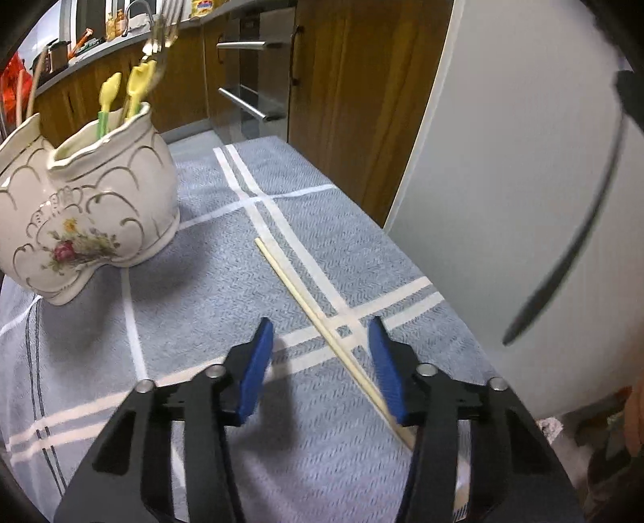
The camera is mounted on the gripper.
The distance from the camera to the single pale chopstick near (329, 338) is 5.2 in.
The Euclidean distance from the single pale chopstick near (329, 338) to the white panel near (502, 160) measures 6.7 in.
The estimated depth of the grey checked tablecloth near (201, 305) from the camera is 5.4 in.
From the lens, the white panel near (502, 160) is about 5.1 in away.
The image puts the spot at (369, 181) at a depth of 16.2 in.
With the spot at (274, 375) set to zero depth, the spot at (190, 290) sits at 0.9 in.
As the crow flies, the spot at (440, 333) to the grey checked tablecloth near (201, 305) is 5.9 in.
